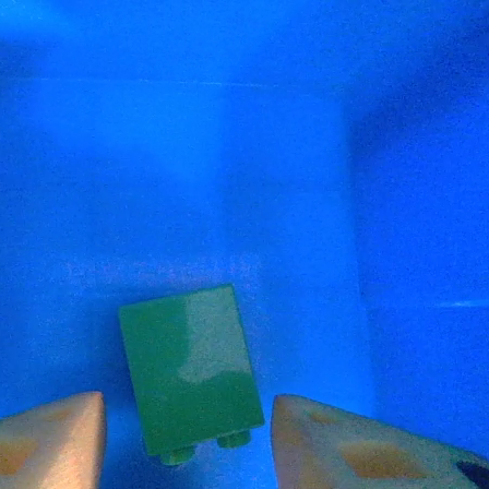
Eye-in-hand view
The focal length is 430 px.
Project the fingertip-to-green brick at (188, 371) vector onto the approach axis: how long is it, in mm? 17 mm
